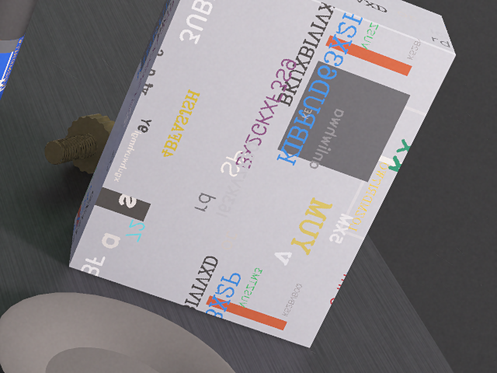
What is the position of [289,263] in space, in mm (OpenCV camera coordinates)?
(24, 46, 1025)

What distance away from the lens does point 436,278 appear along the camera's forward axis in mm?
3413

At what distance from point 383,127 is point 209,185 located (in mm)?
106

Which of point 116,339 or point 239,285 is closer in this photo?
point 116,339

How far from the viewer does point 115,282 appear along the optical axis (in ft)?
3.371

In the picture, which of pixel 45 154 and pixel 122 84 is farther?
pixel 122 84

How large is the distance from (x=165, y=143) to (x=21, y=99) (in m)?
0.240

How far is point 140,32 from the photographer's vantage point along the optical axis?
4.582 ft

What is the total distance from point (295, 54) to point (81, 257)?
0.587 feet

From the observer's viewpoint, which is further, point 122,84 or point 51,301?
point 122,84

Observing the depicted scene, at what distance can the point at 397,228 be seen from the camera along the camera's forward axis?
3.546 m

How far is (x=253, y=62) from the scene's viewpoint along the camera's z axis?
0.966m

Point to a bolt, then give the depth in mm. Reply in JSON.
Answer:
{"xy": [81, 143], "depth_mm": 1114}

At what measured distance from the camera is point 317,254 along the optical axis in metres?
1.023

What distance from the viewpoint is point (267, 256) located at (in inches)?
40.24

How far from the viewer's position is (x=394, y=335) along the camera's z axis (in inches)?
43.80

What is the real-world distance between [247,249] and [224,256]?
0.046 ft

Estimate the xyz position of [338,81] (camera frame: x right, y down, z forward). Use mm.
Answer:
(51, -59, 973)
